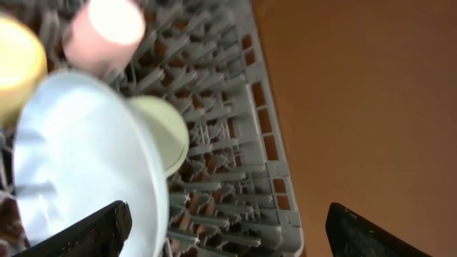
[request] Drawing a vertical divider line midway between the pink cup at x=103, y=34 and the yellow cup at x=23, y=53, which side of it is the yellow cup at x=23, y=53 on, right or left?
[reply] left
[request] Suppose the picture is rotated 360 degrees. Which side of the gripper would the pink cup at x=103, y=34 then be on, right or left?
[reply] left
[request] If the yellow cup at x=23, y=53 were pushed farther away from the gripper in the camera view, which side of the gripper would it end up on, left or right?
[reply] left
